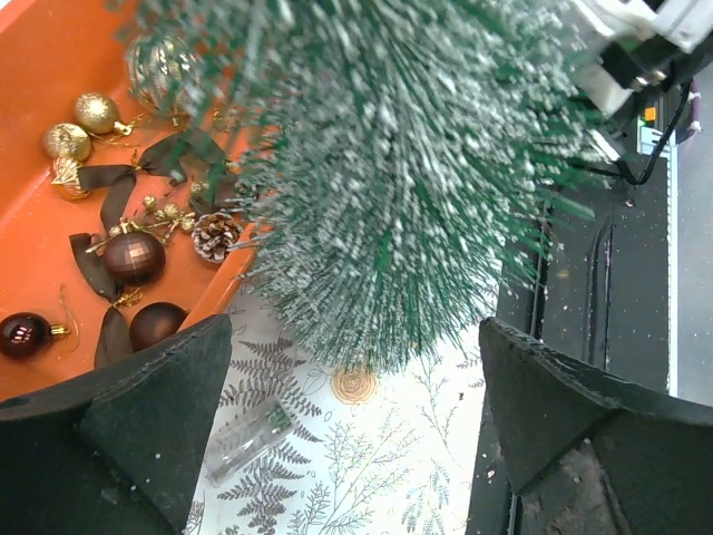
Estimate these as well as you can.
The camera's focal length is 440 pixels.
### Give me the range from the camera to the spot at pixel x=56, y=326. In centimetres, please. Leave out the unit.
35.7

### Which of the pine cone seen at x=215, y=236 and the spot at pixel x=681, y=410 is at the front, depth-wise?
spot at pixel x=681, y=410

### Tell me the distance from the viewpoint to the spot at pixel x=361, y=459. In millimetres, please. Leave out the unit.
355

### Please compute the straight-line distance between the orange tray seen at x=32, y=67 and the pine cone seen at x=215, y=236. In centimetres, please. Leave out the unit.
21.4

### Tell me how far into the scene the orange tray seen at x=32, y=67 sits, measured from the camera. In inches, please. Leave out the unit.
14.5

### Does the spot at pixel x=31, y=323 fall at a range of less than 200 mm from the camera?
No

